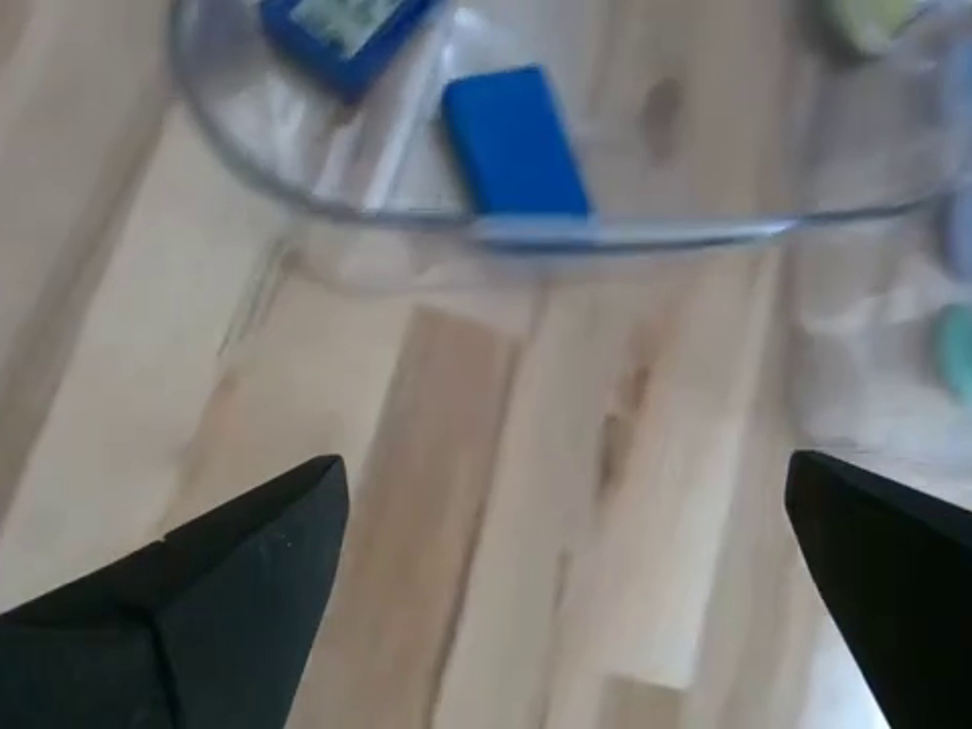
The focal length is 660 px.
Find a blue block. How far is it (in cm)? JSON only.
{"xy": [503, 122], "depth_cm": 20.8}
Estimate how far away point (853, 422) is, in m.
0.26
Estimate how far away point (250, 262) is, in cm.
20.0
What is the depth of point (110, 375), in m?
0.18
